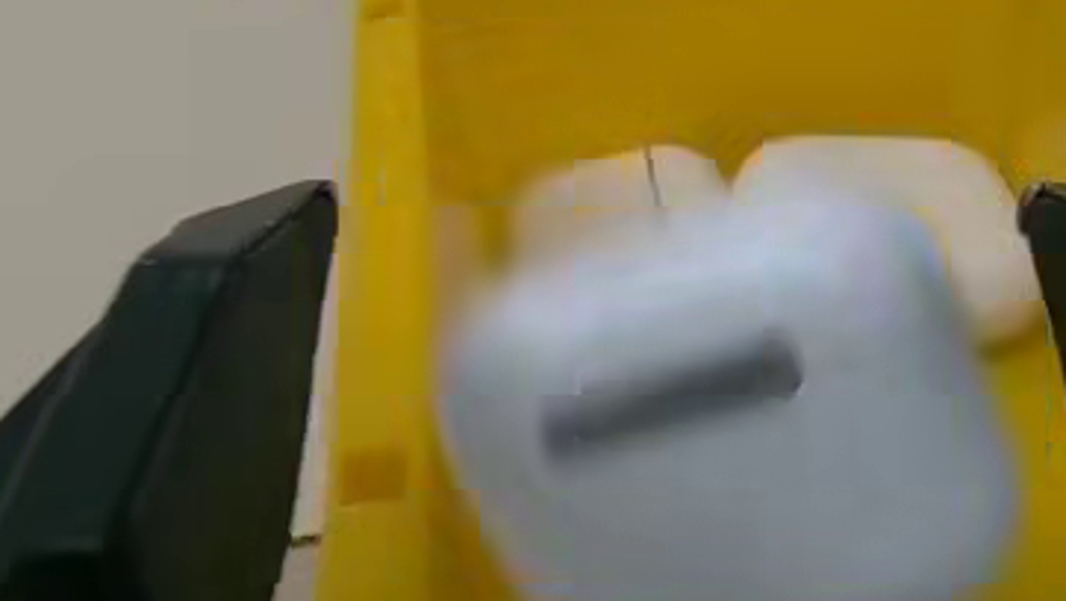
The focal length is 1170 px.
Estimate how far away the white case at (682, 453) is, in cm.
12.1
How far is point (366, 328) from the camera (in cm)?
13.6
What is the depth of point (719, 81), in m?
0.216
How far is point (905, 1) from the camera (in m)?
0.207
